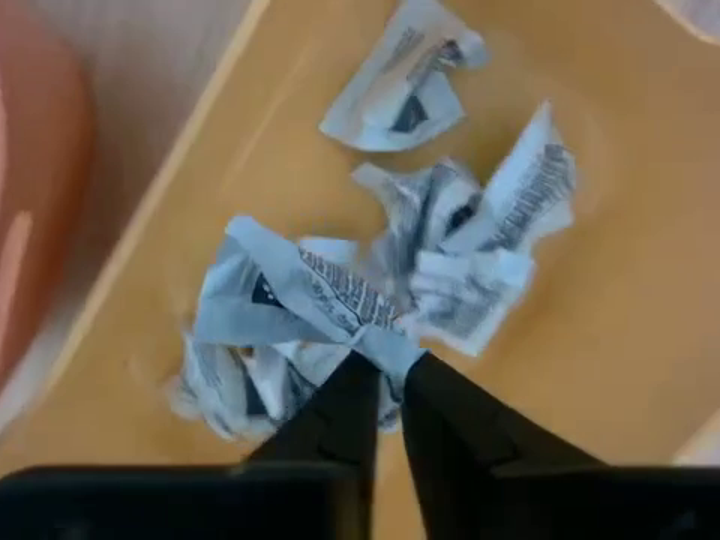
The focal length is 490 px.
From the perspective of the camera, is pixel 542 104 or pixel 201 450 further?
pixel 201 450

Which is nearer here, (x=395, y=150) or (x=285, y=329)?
(x=285, y=329)

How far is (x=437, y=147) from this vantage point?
0.512 feet

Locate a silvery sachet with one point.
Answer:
(291, 285)

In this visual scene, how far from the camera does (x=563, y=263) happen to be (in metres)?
0.169

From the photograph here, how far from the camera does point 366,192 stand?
0.156 metres

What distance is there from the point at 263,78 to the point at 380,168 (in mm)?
44

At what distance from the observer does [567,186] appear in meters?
0.157

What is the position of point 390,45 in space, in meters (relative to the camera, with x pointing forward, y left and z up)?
(0.143, -0.009, 0.066)

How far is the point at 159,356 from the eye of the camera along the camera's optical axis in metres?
0.163

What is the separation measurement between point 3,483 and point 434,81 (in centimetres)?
14.3

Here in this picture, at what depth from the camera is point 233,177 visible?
0.150 m

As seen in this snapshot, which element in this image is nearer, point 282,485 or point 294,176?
point 282,485

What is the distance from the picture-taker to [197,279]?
15.7cm

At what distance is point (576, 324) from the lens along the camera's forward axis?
16.1 cm

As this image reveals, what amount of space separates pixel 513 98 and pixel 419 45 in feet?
0.113

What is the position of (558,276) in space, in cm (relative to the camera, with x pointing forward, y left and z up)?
(17.0, -6.8, -0.2)

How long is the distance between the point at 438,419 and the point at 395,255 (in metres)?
0.083
